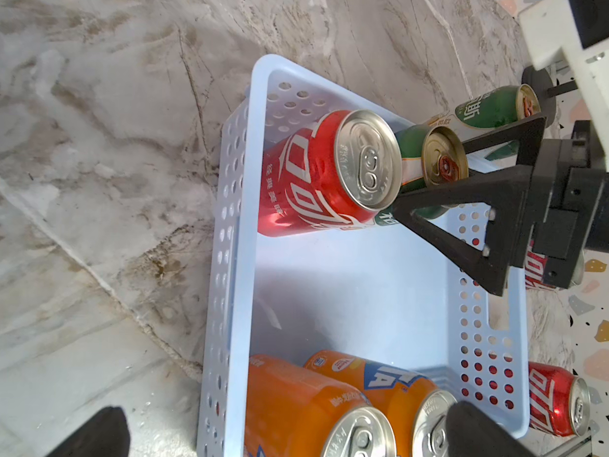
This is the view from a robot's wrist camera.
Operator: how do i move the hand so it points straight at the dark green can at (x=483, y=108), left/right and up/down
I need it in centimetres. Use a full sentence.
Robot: Depth aside, aligning with the dark green can at (x=483, y=108) needs a move of 18.9 cm right and 4.6 cm up.
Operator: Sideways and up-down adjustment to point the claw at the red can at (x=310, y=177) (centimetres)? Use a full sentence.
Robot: To face the red can at (x=310, y=177) head-on, the hand should translate 1.3 cm right and 3.2 cm up.
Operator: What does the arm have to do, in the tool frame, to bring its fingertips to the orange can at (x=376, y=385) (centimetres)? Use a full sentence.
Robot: The TCP reaches the orange can at (x=376, y=385) after a tool-frame translation of 6.0 cm right, 9.2 cm down and 8.9 cm forward.
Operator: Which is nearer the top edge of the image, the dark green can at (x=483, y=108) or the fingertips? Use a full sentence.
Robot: The dark green can at (x=483, y=108) is nearer the top of the image than the fingertips.
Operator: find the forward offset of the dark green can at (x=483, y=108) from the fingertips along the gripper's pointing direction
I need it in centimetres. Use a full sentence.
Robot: Along the tool axis, the dark green can at (x=483, y=108) sits beyond the tool tip by 27.0 cm.
